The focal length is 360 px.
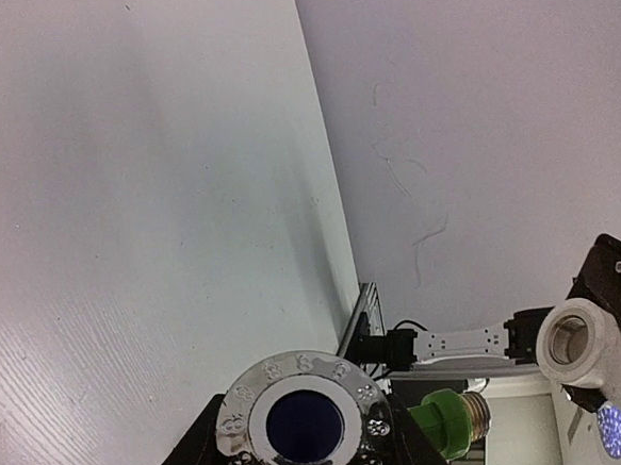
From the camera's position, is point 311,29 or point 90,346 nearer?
point 90,346

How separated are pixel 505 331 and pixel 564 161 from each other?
38.0 cm

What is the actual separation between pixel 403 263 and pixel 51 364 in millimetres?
761

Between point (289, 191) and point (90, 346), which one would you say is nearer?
point (90, 346)

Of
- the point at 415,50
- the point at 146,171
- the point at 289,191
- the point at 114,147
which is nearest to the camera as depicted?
the point at 114,147

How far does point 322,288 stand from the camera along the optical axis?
64.4cm

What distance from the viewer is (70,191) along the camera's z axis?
0.705 ft

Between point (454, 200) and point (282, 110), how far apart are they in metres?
0.422

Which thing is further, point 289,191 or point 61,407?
point 289,191

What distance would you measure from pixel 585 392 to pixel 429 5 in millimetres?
698

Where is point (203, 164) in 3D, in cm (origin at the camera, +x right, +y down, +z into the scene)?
(-11.0, -7.0, 36.0)

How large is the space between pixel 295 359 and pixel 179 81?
13.02 inches

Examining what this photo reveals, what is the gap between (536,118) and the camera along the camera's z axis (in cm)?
60.6

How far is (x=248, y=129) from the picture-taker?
1.472 ft

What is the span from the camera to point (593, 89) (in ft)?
1.753

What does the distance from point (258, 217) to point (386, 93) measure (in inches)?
16.30

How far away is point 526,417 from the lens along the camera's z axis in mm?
3276

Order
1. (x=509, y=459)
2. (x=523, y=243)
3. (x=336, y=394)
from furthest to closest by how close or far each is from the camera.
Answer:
(x=509, y=459) → (x=523, y=243) → (x=336, y=394)

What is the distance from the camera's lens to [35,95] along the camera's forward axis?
0.184 meters

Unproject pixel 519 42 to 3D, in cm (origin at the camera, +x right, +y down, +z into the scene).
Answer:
(40.6, -36.7, 55.5)

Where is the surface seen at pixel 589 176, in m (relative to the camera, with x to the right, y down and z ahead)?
(0.594, -0.116, 0.608)

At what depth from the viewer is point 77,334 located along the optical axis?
209 millimetres

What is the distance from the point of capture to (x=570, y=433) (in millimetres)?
2775
